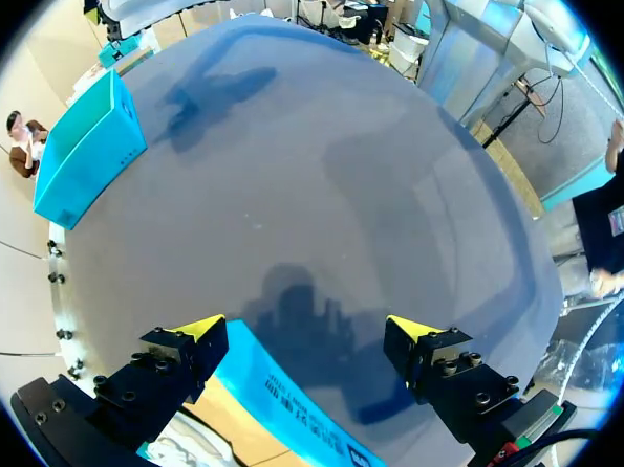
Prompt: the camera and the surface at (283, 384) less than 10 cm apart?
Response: No

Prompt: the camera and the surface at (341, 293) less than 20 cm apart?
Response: No

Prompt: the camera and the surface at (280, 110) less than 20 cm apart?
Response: No

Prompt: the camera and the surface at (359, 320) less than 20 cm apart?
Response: No

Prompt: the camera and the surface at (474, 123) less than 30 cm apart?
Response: No

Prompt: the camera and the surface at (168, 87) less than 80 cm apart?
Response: Yes

